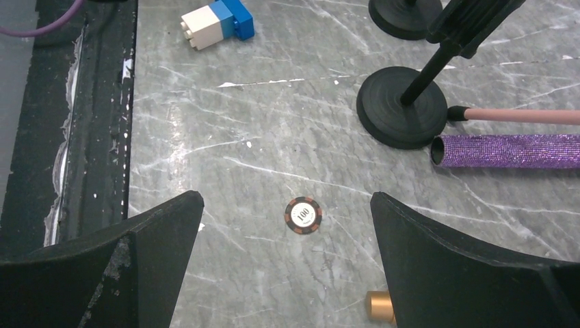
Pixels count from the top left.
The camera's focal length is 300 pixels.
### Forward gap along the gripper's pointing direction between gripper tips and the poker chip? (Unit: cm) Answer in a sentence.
That'd be 8.4 centimeters.

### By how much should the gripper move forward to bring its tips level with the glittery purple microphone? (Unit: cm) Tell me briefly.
14.4 centimeters.

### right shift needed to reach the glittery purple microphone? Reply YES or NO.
YES.

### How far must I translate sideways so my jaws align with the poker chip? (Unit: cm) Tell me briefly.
Maybe 1.4 centimeters to the right.

